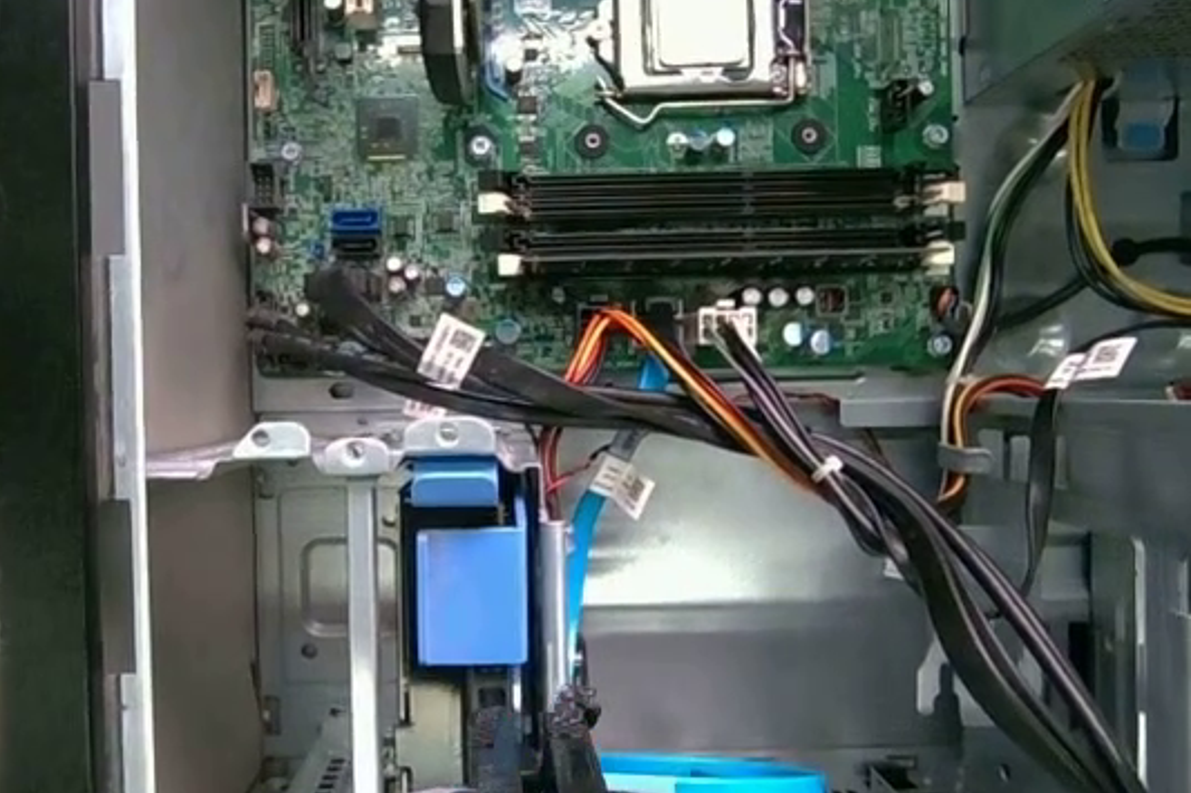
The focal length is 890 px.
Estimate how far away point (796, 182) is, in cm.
29.9
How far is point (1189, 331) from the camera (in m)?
0.273
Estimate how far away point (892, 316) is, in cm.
30.7
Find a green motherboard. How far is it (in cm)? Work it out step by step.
Position in the image: (358, 144)
Edges: (251, 113), (953, 113)
Size in the image = 953 - 251 = 702 px
Real size: about 24.5 cm
Distance = focal length * real size / size in the image = 890 * 24.5 / 702 = 31.1 cm
